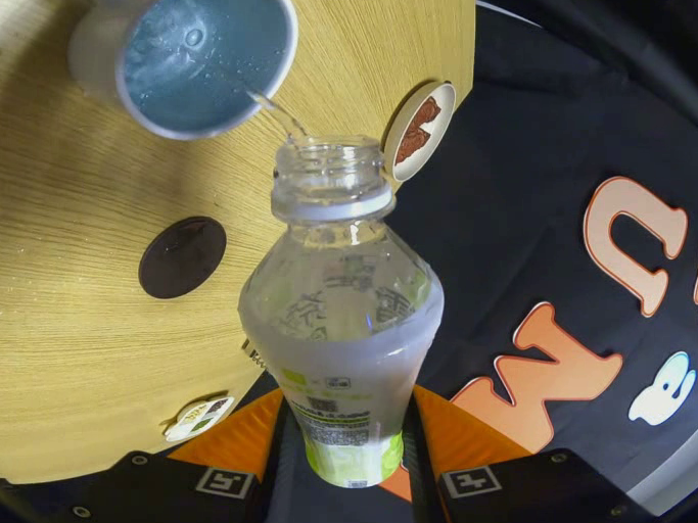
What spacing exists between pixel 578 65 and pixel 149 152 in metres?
1.080

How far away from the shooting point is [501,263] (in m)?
0.638

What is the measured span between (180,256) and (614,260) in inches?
31.65

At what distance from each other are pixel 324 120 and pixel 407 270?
1.097 ft

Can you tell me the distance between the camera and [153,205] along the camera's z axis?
24.5cm

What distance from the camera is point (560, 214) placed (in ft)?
2.040

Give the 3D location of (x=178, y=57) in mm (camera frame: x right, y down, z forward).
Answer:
(-99, -133, 139)

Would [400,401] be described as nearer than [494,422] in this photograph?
Yes

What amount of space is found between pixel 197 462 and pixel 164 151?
23.7 cm

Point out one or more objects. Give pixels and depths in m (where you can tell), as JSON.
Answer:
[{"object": "dark coaster", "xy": [183, 256], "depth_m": 0.321}, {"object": "worktop", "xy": [16, 297]}, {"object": "bottle", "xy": [343, 318], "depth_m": 0.081}, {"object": "cup", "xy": [190, 52], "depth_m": 0.139}]

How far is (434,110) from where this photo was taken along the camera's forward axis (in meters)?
0.511

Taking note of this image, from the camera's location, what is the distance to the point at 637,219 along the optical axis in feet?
1.868

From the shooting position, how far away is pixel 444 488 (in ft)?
0.211

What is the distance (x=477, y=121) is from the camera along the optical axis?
2.301 feet

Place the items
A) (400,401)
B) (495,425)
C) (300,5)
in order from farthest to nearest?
(495,425)
(300,5)
(400,401)

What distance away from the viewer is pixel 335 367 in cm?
8.2

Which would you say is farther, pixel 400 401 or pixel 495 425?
pixel 495 425

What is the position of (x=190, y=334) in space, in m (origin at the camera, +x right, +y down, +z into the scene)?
(-0.232, 0.125, 0.444)
